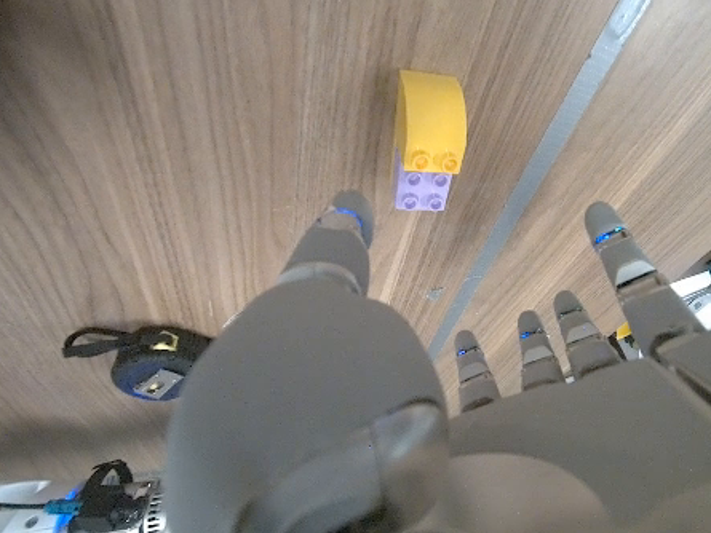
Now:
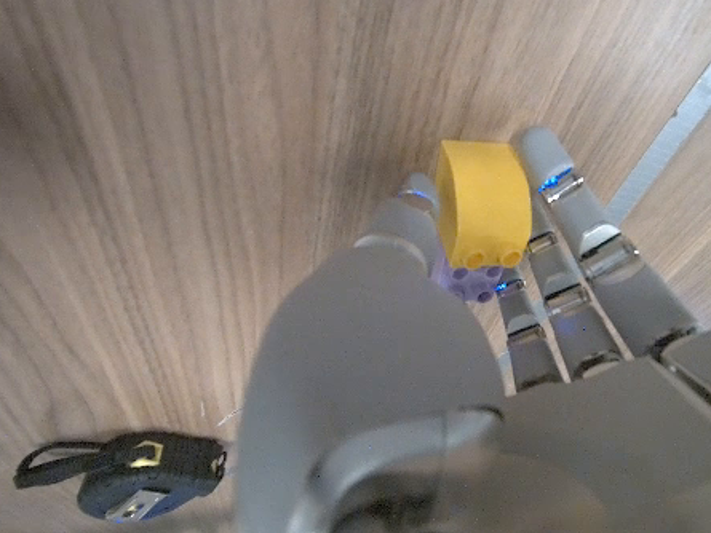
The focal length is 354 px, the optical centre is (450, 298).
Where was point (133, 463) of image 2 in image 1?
[155, 346]
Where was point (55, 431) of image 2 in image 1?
[92, 316]
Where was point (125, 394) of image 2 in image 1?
[148, 286]
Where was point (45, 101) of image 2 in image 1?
[98, 21]
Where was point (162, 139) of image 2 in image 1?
[180, 56]
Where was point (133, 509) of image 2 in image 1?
[155, 388]
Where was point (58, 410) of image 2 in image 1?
[95, 296]
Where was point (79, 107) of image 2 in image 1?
[121, 27]
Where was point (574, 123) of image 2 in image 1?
[504, 60]
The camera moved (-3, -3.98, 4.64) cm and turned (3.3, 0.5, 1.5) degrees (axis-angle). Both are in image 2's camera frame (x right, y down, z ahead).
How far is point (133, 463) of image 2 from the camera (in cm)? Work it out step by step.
In image 1: (155, 346)
Lens distortion: small, but non-square pixels can throw off triangulation
Estimated depth ≈ 22.3 cm
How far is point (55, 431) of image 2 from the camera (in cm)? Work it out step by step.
In image 1: (92, 316)
Lens distortion: small, but non-square pixels can throw off triangulation
Estimated depth ≈ 21.6 cm
